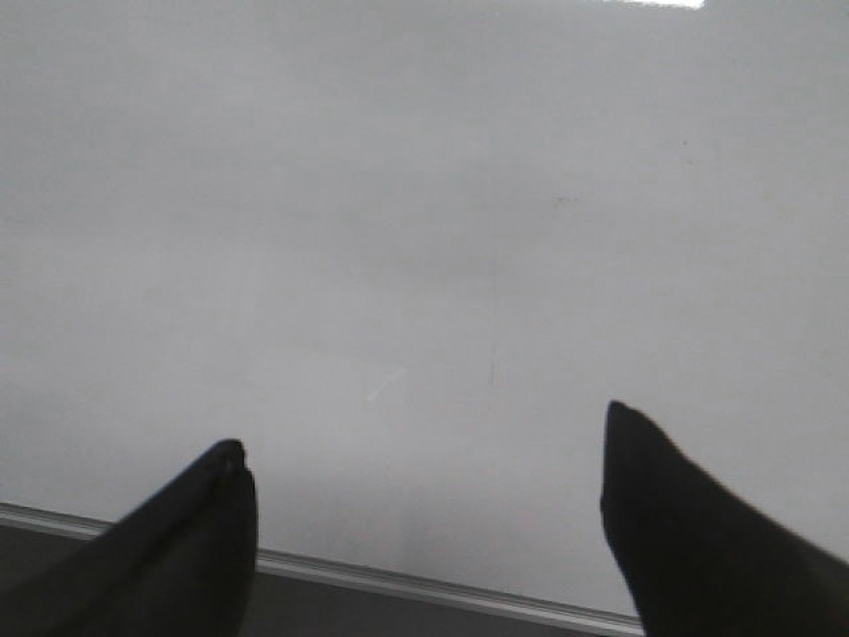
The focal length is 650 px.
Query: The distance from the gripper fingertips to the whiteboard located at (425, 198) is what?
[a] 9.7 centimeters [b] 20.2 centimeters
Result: [b]
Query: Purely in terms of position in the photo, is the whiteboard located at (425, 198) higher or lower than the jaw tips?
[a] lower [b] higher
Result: [b]
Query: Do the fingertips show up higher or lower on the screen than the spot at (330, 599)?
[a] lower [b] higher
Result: [b]
